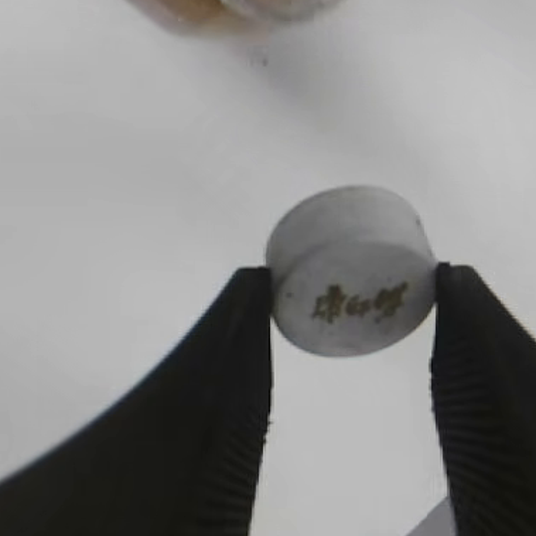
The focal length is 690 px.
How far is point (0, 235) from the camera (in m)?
0.342
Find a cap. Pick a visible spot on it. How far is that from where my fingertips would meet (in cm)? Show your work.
Where the fingertips would meet: pixel (355, 322), depth ≈ 12.1 cm
Cap: pixel (348, 273), depth ≈ 10.2 cm
Forward = object depth − fingertip depth = 10.2 − 12.1 = -1.9 cm
Right of the fingertips ≈ -0.1 cm
Down from the fingertips ≈ -1.1 cm
Straight-line distance = √(forward² + right² + down²) = √((-1.9)² + (-0.1)² + (-1.1)²) = 2.2 cm
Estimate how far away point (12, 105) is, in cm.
32.0
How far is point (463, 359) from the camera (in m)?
0.095
